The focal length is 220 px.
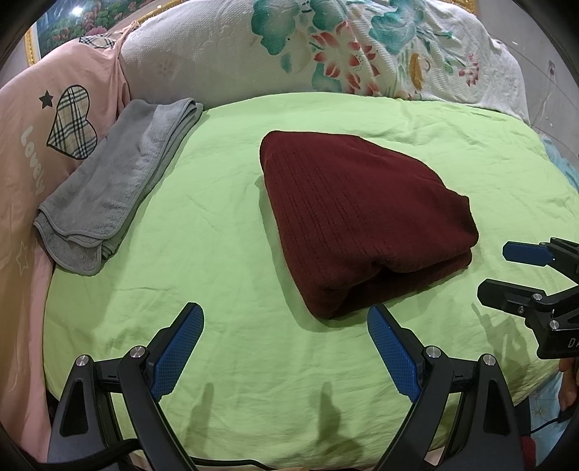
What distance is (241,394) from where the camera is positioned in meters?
0.159

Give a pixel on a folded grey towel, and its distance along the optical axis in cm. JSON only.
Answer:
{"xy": [115, 180], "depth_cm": 32.9}

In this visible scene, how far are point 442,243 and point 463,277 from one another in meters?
0.069

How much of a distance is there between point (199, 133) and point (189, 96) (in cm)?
17.8

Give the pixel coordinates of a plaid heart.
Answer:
(72, 126)

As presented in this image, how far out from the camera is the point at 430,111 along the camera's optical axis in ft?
1.389

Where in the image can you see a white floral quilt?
[362, 47]

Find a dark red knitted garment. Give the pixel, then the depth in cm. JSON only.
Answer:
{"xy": [358, 221], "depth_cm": 17.7}

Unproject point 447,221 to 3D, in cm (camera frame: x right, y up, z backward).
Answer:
(18.0, 2.5, -20.1)

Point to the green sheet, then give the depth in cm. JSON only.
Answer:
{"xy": [224, 253], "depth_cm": 25.7}

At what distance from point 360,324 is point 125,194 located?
1.330 feet

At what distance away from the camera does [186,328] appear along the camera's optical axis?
0.087 meters

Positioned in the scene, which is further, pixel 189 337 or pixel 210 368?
pixel 210 368

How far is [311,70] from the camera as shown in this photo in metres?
0.451

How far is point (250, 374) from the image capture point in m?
0.171

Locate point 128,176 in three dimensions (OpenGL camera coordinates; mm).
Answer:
(-303, 130, -337)

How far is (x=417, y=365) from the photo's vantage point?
0.060 meters

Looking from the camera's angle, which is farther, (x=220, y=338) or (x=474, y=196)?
(x=474, y=196)

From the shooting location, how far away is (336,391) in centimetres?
15.5

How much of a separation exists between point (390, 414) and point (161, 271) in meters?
0.293

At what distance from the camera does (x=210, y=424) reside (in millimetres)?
141

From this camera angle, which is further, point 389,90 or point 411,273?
point 389,90
